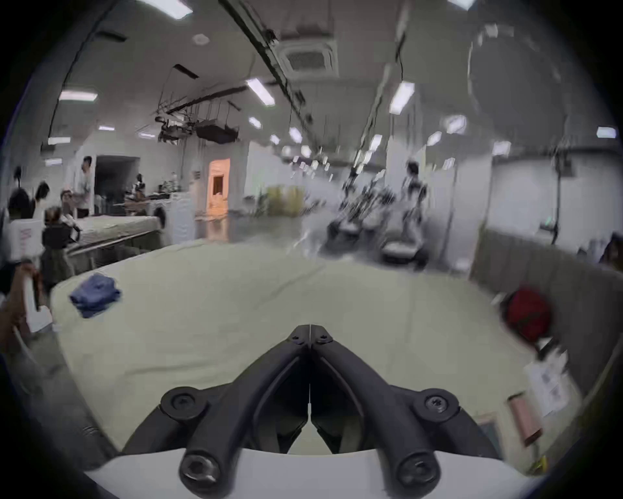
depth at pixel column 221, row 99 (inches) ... 213.7
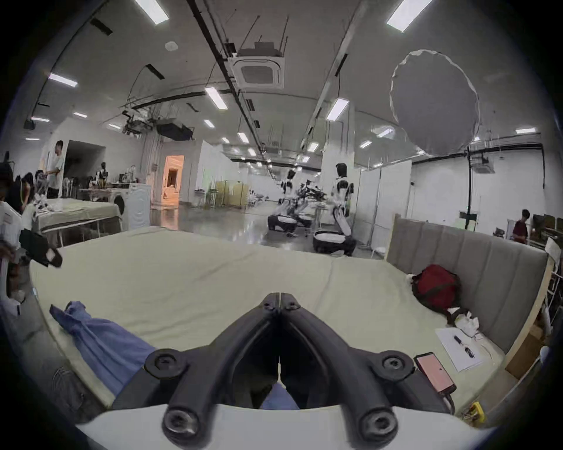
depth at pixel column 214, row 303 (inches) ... 17.9
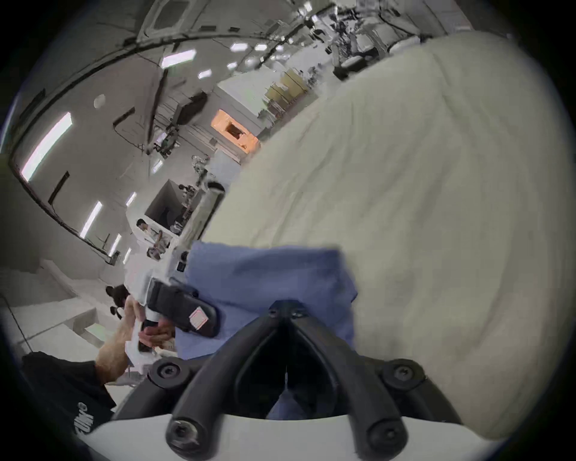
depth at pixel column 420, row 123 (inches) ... 6.2
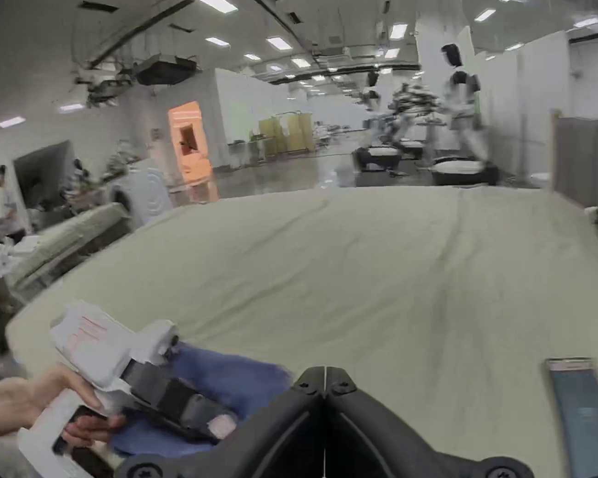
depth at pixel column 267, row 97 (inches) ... 293.2
